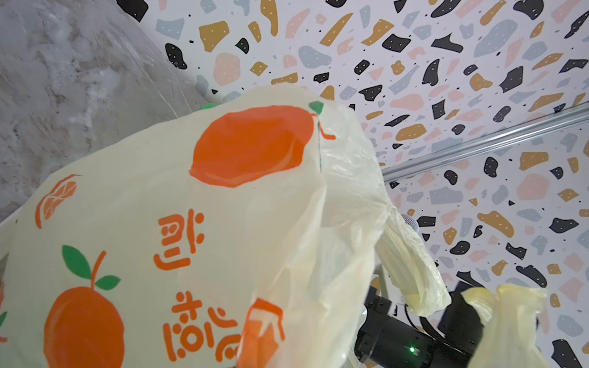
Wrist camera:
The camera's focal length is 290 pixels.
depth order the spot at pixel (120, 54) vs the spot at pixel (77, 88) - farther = the spot at pixel (120, 54)
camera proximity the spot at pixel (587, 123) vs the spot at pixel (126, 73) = the spot at pixel (126, 73)
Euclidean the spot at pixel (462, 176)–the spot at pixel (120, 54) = 31.8 inches
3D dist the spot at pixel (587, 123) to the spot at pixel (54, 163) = 40.0 inches
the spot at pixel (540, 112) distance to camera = 30.7 inches
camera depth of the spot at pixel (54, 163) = 9.5 inches
